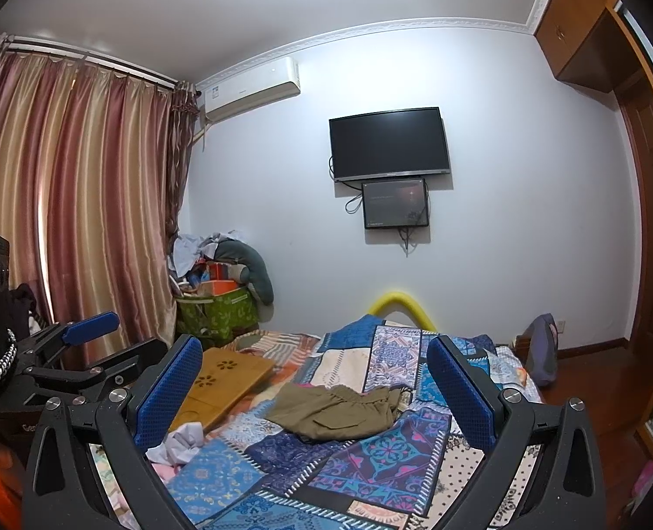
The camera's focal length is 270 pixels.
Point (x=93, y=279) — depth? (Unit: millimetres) 1089 mm
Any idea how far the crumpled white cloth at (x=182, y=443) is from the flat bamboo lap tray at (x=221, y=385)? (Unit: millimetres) 329 mm
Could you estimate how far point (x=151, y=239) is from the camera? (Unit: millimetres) 1559 mm
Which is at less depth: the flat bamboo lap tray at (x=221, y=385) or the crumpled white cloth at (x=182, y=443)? The crumpled white cloth
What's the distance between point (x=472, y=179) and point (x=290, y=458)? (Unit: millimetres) 1636 mm
